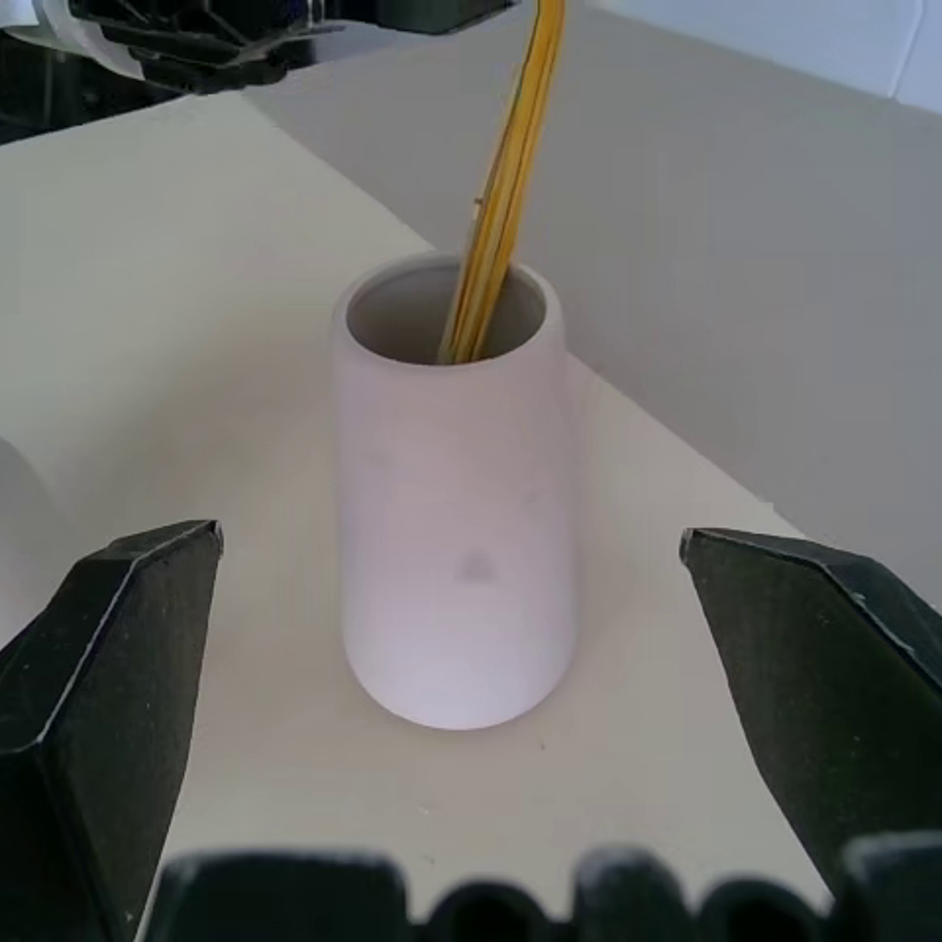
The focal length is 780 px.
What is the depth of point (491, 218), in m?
0.201
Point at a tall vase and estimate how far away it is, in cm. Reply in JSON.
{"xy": [458, 493], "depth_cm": 19.6}
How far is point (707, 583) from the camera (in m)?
0.100
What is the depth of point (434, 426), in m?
0.187
